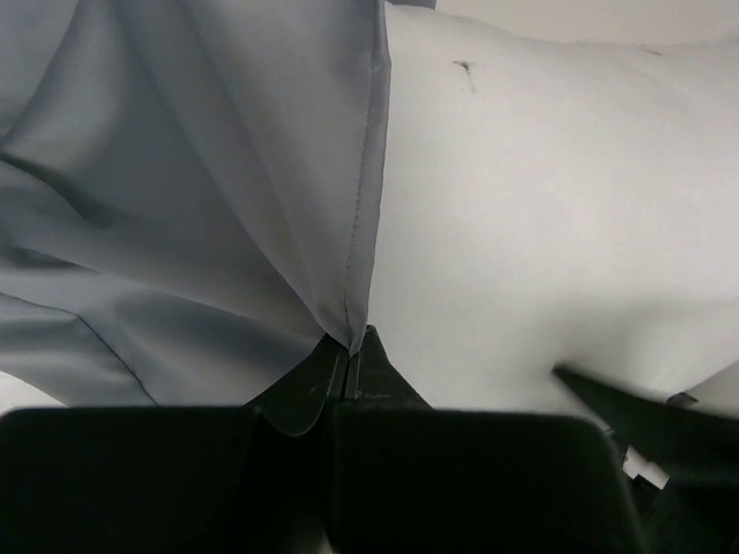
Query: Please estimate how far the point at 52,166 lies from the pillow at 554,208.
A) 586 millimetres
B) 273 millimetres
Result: B
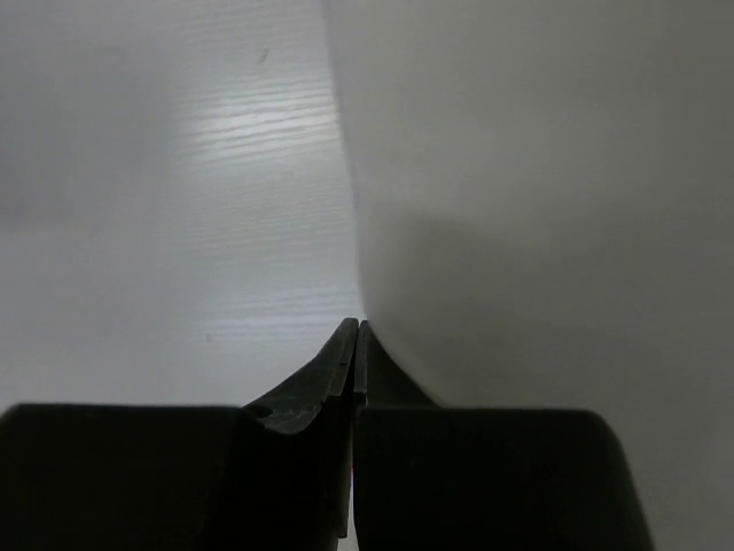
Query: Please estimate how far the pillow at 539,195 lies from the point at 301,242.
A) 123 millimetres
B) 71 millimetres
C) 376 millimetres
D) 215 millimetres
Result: A
